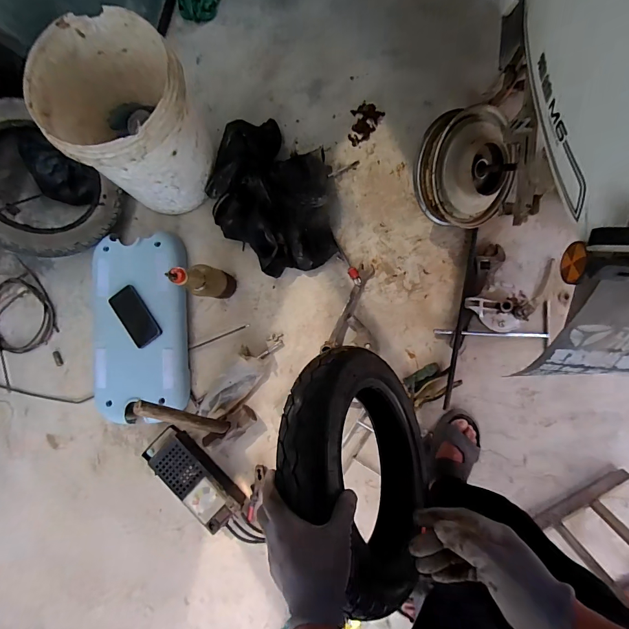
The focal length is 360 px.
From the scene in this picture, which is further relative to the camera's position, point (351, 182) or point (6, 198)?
point (6, 198)

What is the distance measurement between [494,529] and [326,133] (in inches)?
38.76

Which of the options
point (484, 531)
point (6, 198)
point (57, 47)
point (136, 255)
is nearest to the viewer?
point (484, 531)

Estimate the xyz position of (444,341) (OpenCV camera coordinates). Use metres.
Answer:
(0.331, 0.068, 0.927)

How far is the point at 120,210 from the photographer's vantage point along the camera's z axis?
1.036m

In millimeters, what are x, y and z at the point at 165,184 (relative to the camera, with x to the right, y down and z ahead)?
(-360, -313, 878)

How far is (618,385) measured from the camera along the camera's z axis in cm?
87.3

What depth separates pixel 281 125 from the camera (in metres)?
1.043

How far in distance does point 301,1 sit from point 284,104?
0.289 meters

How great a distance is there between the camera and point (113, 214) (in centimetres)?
100.6

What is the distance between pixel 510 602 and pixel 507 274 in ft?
2.524

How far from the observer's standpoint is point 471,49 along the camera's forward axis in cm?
96.9

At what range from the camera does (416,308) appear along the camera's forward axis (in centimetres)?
95.0

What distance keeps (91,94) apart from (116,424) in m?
0.831

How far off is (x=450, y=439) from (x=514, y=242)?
0.536 metres

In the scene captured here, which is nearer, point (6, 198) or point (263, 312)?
point (263, 312)

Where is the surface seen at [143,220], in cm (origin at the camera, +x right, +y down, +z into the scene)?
(-50.3, -27.5, 106.8)

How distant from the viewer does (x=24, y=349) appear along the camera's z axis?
104.6 centimetres

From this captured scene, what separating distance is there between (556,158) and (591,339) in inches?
10.80

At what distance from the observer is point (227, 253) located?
3.353 feet

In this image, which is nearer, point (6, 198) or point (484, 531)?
point (484, 531)

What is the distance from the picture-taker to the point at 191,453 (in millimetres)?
923

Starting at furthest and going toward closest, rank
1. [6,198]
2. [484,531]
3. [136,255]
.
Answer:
[6,198] > [136,255] > [484,531]
